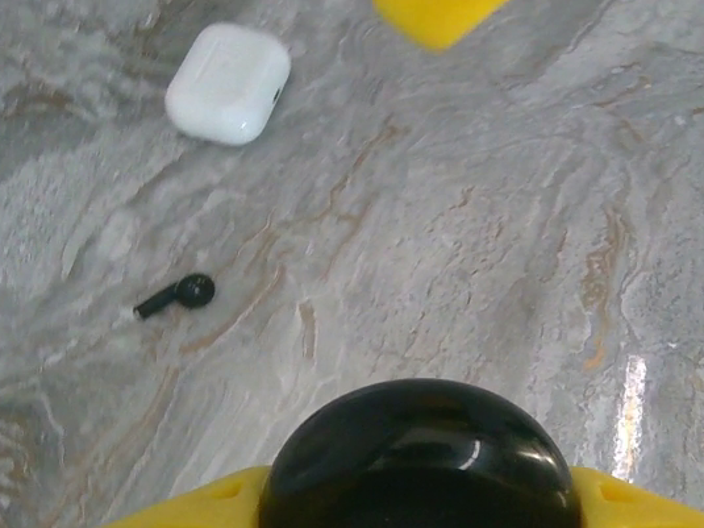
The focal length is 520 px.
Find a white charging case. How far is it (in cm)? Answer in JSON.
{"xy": [224, 91], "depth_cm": 22.4}
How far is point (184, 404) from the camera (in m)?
0.19
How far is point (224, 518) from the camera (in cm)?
7.2
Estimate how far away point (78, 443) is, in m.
0.19
